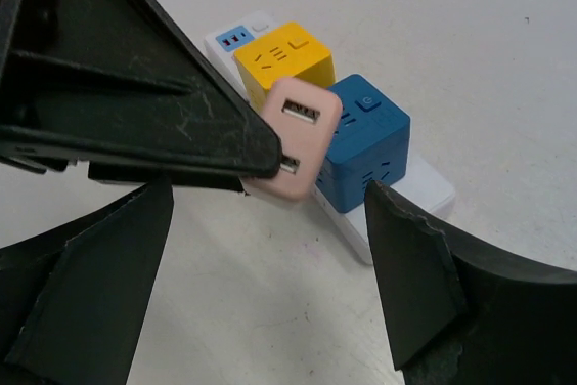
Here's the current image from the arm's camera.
Out of the white power strip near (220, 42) and the blue cube near (368, 150), the one positioned closer to the gripper's fingertips is the blue cube.
Sliding the yellow cube near (286, 51) over to the blue cube near (368, 150) would move it in the image in this vertical direction: down.
